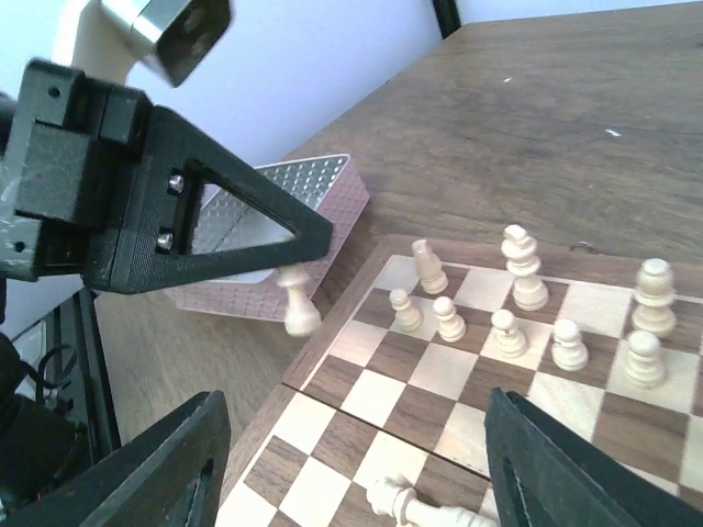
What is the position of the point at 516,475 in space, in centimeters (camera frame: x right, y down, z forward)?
(3.2, 4.0, 8.0)

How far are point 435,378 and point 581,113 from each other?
12.16 inches

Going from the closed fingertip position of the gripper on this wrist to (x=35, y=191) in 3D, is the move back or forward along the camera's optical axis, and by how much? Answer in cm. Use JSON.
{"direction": "forward", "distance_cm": 2.7}

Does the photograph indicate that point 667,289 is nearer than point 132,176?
No

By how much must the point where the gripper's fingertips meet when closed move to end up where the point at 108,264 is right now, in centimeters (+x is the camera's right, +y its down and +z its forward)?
(-8.2, -3.4, 4.7)

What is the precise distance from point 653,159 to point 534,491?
333 mm

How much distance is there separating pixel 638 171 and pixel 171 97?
21.49 inches

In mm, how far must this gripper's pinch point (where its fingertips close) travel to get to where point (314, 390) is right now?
175

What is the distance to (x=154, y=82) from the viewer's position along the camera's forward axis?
0.558m

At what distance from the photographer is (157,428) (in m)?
0.073

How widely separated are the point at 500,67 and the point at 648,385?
0.465 m

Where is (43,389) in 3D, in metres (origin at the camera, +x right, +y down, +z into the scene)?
(-0.302, 0.124, 0.418)

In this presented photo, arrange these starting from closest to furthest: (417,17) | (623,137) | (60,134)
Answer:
(60,134) < (623,137) < (417,17)

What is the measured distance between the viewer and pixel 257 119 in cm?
64.5

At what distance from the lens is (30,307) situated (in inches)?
22.24

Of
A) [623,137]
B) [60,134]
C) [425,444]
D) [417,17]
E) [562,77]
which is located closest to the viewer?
[60,134]

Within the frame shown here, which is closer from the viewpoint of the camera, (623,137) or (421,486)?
(421,486)

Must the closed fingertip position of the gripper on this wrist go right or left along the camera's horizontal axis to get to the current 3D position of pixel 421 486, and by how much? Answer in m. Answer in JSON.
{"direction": "right", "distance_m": 0.032}

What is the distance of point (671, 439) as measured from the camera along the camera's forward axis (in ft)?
0.557

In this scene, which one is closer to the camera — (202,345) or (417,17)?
(202,345)

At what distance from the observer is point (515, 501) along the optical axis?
0.265ft

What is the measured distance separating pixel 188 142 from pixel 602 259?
8.88 inches

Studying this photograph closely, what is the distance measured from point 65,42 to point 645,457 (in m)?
0.266

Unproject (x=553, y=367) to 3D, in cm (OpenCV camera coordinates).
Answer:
(10.1, 5.2, 21.1)

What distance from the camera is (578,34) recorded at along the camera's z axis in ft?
1.684

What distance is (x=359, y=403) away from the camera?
242 millimetres

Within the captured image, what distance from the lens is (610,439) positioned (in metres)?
0.179
